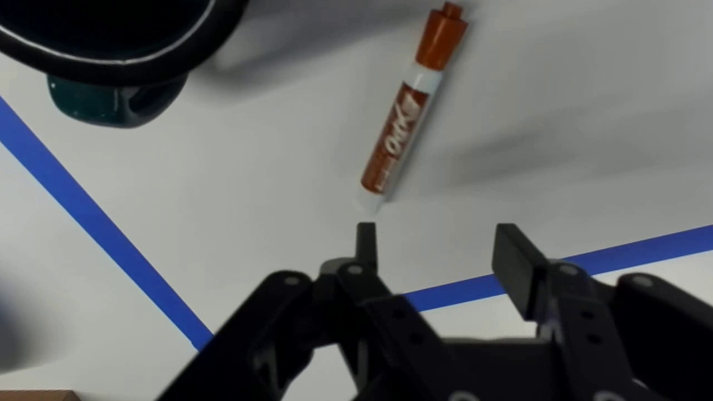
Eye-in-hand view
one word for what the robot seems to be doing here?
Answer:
Grasping
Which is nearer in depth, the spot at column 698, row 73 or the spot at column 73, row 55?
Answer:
spot at column 73, row 55
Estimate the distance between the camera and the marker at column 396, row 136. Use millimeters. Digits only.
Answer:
224
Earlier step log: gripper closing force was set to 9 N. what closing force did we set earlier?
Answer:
The closing force was set to 9 N.
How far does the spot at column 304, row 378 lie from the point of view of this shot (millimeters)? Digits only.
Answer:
392
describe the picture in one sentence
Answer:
A black two-fingered gripper hovers over a white surface with blue tape lines, an orange-brown marker and a dark green mug-like container at the top left.
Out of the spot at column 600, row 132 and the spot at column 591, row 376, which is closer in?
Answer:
spot at column 591, row 376
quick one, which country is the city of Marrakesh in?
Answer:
Marrakesh is in Morocco.
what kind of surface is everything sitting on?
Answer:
white tabletop with blue tape lines
